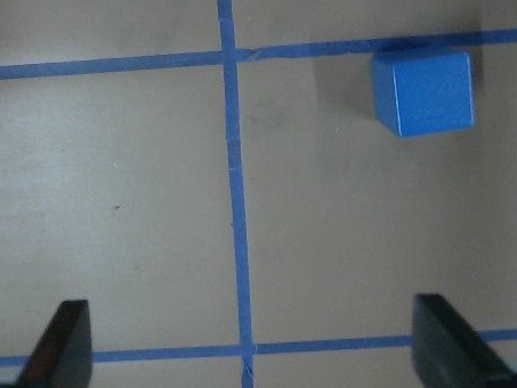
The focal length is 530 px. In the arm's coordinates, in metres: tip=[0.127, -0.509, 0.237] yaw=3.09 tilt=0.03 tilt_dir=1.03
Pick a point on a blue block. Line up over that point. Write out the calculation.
Blue block: at (423, 86)
Spot straight below the gripper: (230, 149)
Offset right in the image ≈ 0.122 m
Offset up in the image ≈ 0.050 m
Image right, in the arm's axes = (cos(yaw), sin(yaw)) = (cos(3.09), sin(3.09)) = (-0.999, 0.052)
Image up, in the arm's axes = (-sin(yaw), cos(yaw)) = (-0.052, -0.999)
Move = offset right × image right + offset up × image up = 0.122 × (-0.999, 0.052) + 0.050 × (-0.052, -0.999) = (-0.124, -0.044) m
Goal = tip + move = (0.127, -0.509) + (-0.124, -0.044) = (0.003, -0.553) m
Length of the move = √((-0.124)² + (-0.044)²) = 0.132 m
Lined up to begin with (within 0.02 m)? 0.132 ≥ 0.02, so no
